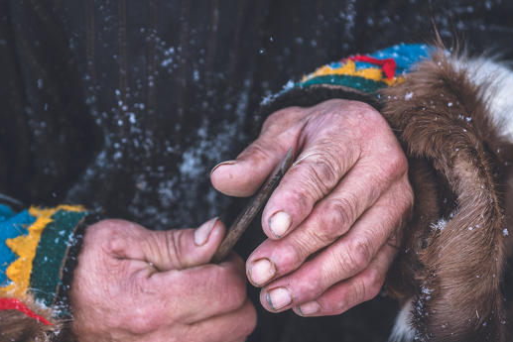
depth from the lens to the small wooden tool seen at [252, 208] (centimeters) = 25.8
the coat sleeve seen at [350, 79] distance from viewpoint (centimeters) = 29.9
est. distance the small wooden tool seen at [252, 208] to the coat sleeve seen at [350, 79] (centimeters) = 10.9
